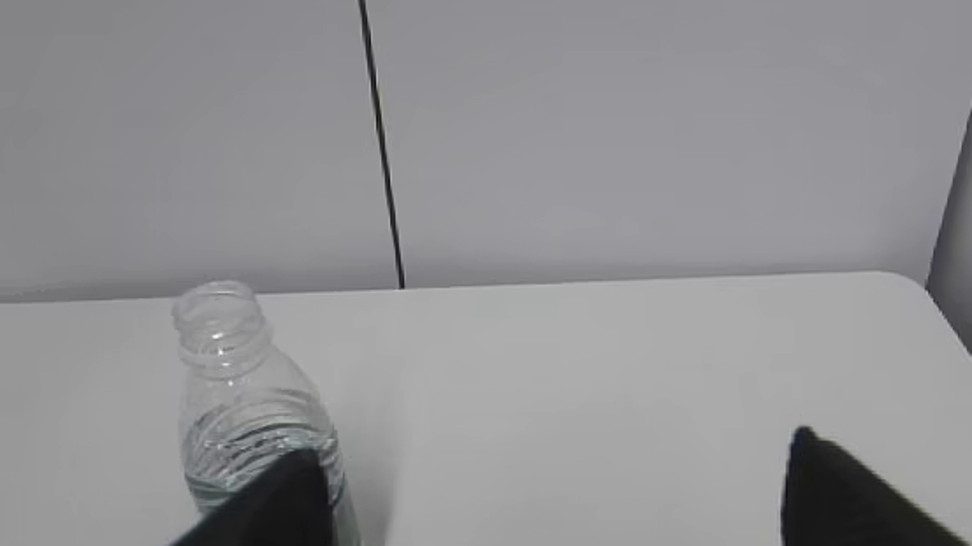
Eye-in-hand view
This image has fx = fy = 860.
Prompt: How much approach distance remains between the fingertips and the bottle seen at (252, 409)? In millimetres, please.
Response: 194

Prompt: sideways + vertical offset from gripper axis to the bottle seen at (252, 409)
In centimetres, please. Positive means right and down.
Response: (-11.5, 10.0)

